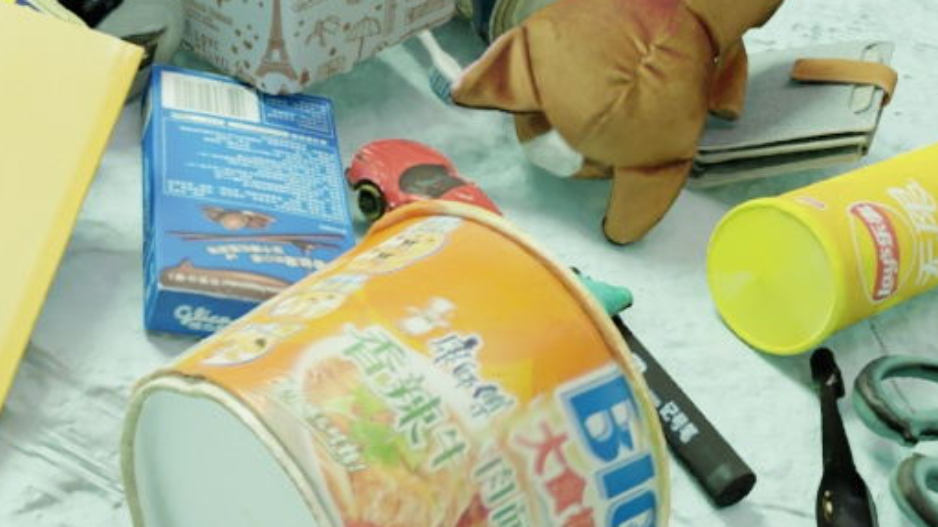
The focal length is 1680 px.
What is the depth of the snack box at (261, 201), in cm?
70.7
